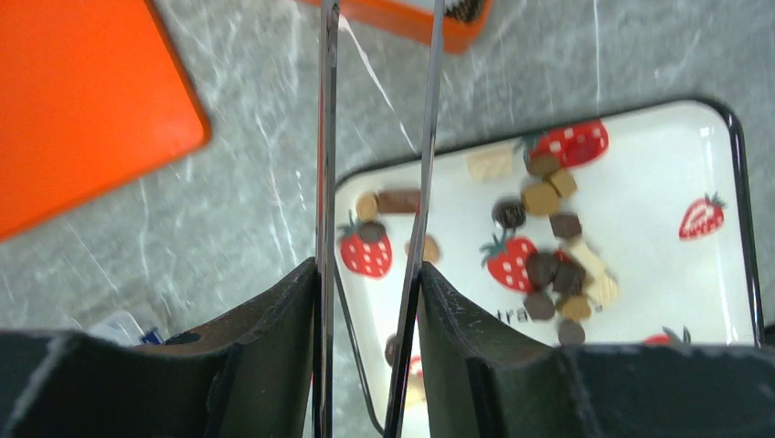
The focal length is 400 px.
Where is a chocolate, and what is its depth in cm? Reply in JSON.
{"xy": [566, 225], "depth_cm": 33.0}
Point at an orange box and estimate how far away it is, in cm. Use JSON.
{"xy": [408, 17], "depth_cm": 29.0}
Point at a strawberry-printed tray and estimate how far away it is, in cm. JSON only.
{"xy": [652, 159], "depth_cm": 33.7}
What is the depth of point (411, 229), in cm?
35.4
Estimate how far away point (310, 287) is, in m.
0.116
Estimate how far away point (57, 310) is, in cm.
38.0
